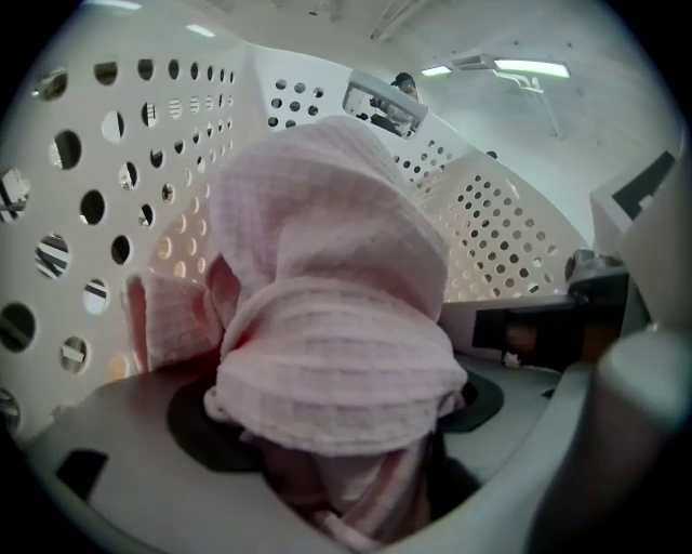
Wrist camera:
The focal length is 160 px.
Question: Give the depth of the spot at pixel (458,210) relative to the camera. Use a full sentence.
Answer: The range from the camera to the spot at pixel (458,210) is 15.5 centimeters.

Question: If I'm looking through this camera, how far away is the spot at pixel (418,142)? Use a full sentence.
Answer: The camera sees the spot at pixel (418,142) at a depth of 13.1 centimeters.

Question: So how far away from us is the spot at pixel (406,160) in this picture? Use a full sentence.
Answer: The spot at pixel (406,160) sits 14.5 centimeters from the camera.

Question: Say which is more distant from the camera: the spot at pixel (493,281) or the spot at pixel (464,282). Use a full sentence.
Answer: Of the spot at pixel (493,281) and the spot at pixel (464,282), the more remote from the camera is the spot at pixel (464,282).

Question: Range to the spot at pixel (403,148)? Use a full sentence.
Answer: The depth of the spot at pixel (403,148) is 13.6 centimeters.

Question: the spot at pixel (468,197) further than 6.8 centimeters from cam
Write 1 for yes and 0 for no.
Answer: 1

